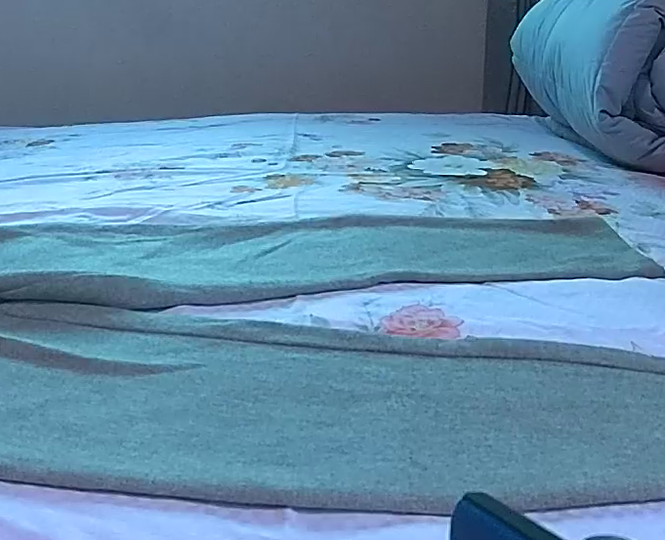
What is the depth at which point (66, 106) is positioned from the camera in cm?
188.0

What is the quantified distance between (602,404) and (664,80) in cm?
74.8

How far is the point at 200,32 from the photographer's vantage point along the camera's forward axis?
73.19 inches

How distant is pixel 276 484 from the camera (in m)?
0.32

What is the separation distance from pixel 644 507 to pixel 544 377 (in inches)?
5.00

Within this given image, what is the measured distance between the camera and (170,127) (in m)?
1.39

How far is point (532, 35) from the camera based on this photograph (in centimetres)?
133.3

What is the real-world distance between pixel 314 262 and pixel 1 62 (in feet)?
5.28

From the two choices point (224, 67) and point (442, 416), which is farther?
point (224, 67)

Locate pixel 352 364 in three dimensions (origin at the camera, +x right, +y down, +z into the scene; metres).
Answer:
(0.012, 0.058, 0.449)

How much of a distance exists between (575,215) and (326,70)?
1257 millimetres

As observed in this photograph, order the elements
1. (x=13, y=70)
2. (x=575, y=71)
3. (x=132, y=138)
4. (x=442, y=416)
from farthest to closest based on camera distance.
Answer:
(x=13, y=70), (x=132, y=138), (x=575, y=71), (x=442, y=416)

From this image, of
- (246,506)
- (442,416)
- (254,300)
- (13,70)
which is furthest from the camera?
(13,70)

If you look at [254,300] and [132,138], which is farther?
[132,138]

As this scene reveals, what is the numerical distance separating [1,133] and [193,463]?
4.355 ft

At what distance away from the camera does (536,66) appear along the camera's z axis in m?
1.31

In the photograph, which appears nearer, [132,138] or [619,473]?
[619,473]

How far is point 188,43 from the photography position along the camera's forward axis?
6.114ft

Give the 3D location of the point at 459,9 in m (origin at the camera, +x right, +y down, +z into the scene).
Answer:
(0.362, -0.714, 1.900)

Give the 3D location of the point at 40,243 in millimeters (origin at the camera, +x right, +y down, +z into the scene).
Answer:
(-273, -28, 648)

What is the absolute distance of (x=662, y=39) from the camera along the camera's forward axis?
95.2 centimetres

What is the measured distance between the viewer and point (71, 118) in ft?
6.20

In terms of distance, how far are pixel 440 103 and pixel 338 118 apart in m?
0.65
